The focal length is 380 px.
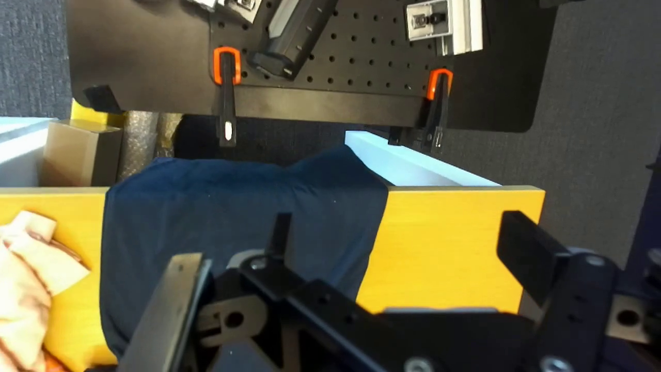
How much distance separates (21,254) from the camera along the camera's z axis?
40.2 cm

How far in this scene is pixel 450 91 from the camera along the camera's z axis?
0.504 m

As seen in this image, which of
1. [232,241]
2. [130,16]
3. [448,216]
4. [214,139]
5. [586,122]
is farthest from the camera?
[586,122]

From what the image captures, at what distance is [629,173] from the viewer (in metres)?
1.652

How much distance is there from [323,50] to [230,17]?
107 millimetres

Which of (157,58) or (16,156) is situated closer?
(157,58)

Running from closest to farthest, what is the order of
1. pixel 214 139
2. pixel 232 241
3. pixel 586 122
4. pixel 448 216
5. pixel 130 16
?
pixel 130 16, pixel 232 241, pixel 448 216, pixel 214 139, pixel 586 122

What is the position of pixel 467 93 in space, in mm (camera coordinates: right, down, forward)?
(183, -127, 511)

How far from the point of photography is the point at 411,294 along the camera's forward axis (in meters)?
0.576

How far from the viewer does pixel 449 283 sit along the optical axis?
23.23 inches

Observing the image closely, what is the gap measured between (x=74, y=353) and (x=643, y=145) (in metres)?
2.048

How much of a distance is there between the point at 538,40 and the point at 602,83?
1.257 m

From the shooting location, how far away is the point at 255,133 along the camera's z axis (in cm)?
118.5

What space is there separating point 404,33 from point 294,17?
0.477 feet

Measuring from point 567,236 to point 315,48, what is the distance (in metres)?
1.672

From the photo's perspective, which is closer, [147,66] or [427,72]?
[147,66]

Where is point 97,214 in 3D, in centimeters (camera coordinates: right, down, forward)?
(-26.8, 3.0, 43.3)

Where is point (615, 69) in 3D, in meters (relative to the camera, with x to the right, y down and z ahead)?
(1.105, -0.462, 1.481)

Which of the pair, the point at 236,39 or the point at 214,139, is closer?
the point at 236,39

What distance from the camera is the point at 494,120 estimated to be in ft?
1.748

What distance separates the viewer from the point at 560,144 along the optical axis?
1.515 meters

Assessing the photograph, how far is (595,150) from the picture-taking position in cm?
157.0

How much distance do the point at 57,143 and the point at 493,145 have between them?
134.2 centimetres
